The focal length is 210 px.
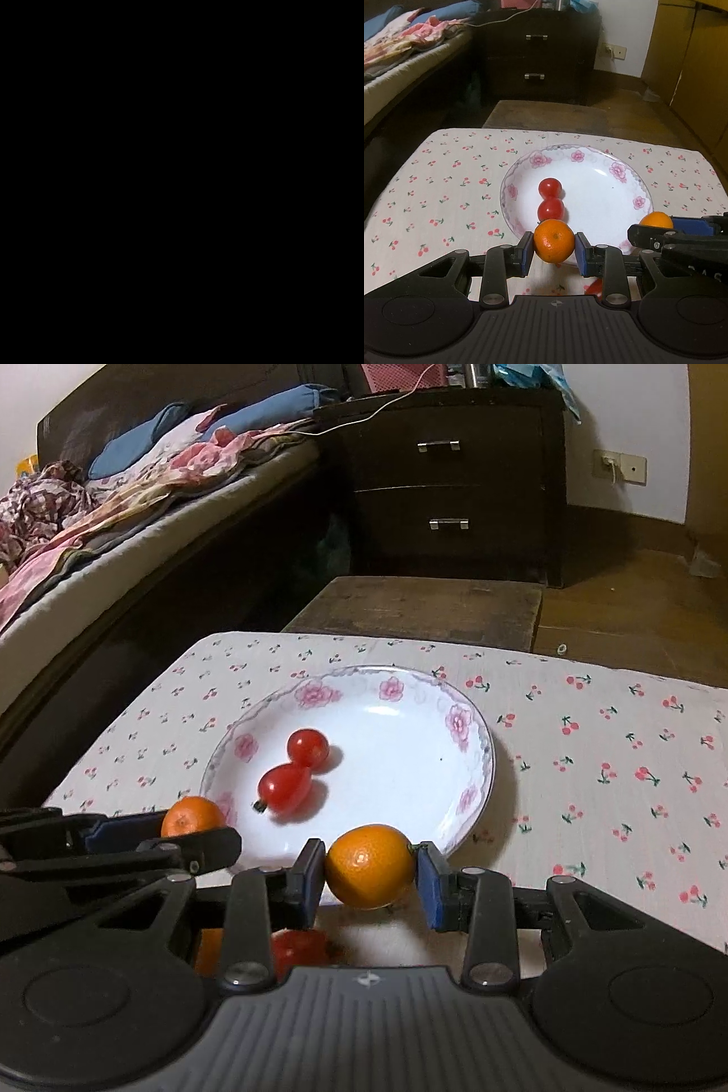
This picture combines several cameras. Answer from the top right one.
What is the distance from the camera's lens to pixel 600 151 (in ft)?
0.999

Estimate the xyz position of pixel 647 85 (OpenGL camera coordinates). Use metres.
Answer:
(0.668, 0.655, -1.181)

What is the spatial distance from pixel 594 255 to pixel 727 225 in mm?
122

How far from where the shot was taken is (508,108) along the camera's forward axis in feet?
1.577

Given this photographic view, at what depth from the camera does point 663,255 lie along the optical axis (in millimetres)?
97

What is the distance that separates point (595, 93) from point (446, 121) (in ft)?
3.086

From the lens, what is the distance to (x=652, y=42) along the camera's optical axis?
1010 mm

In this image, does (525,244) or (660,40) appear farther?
(660,40)

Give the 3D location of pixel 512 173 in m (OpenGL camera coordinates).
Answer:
(-0.043, 0.011, -0.266)

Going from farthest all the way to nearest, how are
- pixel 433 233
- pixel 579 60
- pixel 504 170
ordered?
pixel 579 60
pixel 504 170
pixel 433 233

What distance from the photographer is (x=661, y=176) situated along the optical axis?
322 mm

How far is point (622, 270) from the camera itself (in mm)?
77

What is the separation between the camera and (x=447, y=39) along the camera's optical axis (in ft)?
1.778

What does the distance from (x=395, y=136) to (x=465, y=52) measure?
0.560m

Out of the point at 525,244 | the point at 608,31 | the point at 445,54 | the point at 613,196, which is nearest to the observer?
the point at 525,244

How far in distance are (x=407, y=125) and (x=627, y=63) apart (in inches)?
53.94

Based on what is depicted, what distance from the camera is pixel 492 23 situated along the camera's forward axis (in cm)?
69.7

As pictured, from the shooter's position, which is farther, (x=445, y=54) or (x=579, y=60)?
(x=579, y=60)

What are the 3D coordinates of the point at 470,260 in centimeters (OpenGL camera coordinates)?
(-3.8, -3.9, -9.5)

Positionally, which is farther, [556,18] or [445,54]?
[556,18]

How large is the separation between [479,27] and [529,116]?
0.658 m

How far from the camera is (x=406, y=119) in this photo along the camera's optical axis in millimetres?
393

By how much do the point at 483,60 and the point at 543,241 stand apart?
978 mm
